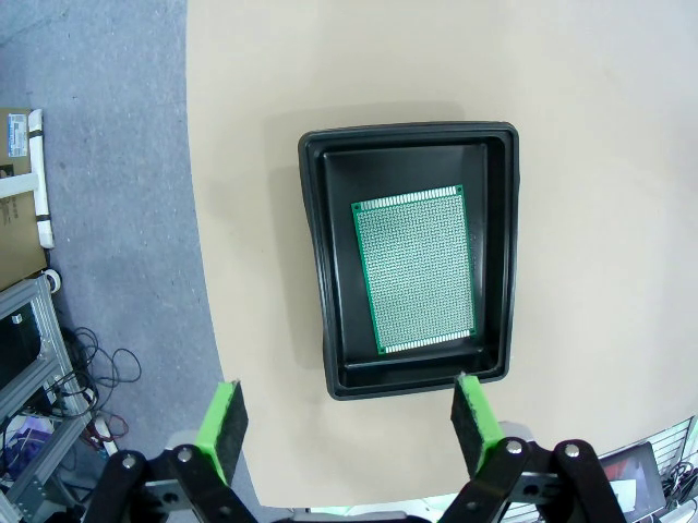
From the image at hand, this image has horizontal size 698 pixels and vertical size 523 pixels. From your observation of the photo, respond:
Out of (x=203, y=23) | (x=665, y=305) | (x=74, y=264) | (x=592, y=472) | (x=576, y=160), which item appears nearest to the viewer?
(x=592, y=472)

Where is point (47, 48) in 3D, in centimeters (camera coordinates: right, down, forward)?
(-104.9, -76.0, 90.7)

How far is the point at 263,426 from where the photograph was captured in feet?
1.06

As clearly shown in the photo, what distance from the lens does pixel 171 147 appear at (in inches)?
41.79

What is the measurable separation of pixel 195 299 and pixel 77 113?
752mm

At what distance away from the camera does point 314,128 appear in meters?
0.25

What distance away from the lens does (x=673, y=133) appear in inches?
10.23

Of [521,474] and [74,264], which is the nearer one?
[521,474]

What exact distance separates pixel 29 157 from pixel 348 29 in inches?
54.00

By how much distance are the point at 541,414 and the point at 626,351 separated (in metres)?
0.11

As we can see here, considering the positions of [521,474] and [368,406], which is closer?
[521,474]

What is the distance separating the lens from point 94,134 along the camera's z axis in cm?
102.8

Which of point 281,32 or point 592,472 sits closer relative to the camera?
point 592,472

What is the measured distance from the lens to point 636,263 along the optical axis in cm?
29.5

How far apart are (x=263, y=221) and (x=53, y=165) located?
1.27 metres

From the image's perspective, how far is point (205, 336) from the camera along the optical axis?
1.25m

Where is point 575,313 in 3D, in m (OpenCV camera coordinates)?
(0.199, 0.041, 0.305)

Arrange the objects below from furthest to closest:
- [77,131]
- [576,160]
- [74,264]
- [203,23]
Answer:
[74,264]
[77,131]
[576,160]
[203,23]

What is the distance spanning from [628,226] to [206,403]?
1.42 m

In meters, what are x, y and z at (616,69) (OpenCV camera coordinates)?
(0.224, -0.166, 0.243)

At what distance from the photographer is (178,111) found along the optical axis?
3.379ft

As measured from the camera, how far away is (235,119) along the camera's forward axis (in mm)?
247

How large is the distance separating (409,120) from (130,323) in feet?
4.27
